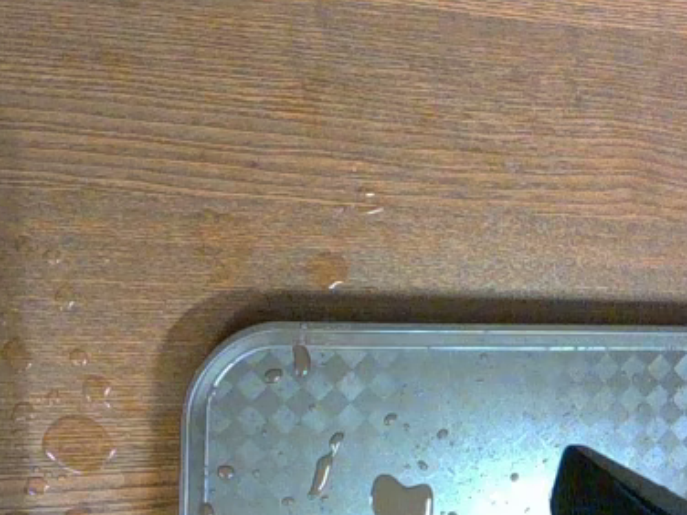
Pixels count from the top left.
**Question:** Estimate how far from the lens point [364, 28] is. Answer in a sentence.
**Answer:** In this image, the depth of point [364, 28] is roughly 32.0 centimeters.

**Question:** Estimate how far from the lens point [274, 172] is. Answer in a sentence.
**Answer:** In this image, the depth of point [274, 172] is roughly 30.8 centimeters.

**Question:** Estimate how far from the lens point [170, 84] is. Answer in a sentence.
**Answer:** In this image, the depth of point [170, 84] is roughly 29.1 centimeters.

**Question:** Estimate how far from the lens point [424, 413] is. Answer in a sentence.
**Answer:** In this image, the depth of point [424, 413] is roughly 33.2 centimeters.

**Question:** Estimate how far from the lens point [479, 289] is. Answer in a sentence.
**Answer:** In this image, the depth of point [479, 289] is roughly 34.3 centimeters.

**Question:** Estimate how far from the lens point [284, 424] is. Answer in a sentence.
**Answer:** In this image, the depth of point [284, 424] is roughly 31.0 centimeters.

